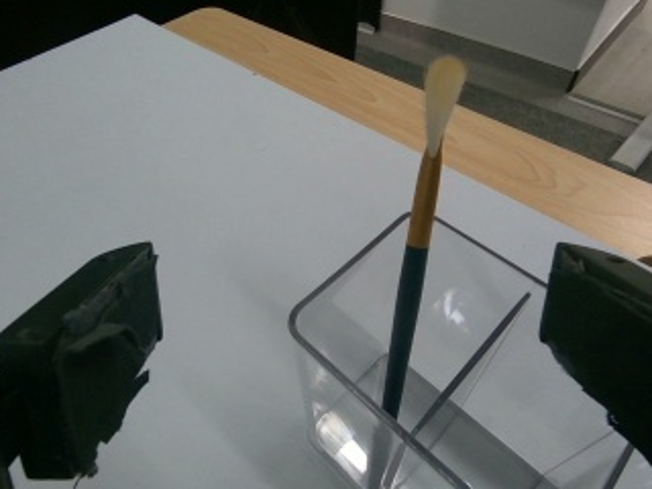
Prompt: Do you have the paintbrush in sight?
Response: Yes.

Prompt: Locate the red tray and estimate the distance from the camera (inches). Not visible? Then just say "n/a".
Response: n/a

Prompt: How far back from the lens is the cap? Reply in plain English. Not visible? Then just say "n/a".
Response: n/a

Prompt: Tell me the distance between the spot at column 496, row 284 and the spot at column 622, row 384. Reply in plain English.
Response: Somewhere around 2.6 in.

